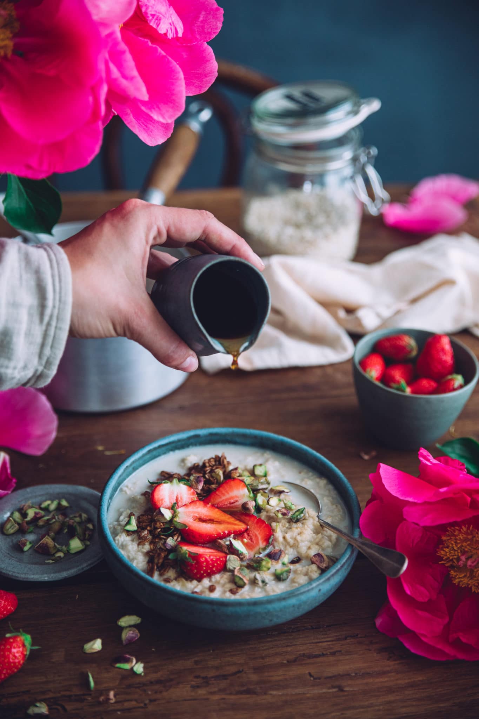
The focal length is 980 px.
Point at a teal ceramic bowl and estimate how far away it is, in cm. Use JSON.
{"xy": [210, 605], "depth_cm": 57.7}
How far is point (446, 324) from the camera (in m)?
0.95
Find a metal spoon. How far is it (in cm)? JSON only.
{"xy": [365, 546], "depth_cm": 61.8}
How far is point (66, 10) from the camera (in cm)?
51.0
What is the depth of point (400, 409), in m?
0.76
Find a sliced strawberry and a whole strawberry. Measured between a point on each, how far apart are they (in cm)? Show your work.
Sliced strawberry: at (206, 522), depth ≈ 65.0 cm
Whole strawberry: at (436, 358), depth ≈ 79.4 cm
Gap in the image plane ≈ 21.2 cm
Depth gap = 79.4 - 65.0 = 14.4 cm
Total distance = sqrt(gap in the image plane^2 + depth gap^2) = sqrt(21.2^2 + 14.4^2) = 25.6 cm
